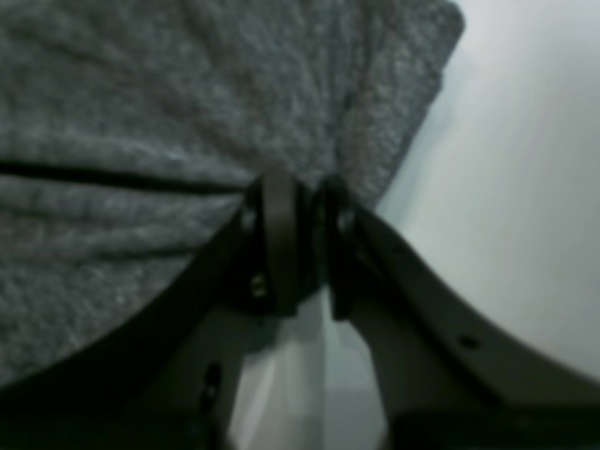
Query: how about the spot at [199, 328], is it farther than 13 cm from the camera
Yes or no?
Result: No.
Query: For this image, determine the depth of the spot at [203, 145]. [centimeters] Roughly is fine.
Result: That's 11 cm.
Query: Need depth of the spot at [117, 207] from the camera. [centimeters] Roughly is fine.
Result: The camera is 11 cm from the spot at [117, 207].
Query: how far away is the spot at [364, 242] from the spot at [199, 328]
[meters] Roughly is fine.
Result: About 0.04 m, straight-line.
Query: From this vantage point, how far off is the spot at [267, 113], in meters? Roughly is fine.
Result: It's roughly 0.12 m from the lens.
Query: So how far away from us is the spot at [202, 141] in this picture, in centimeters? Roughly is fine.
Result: The depth is 11 cm.
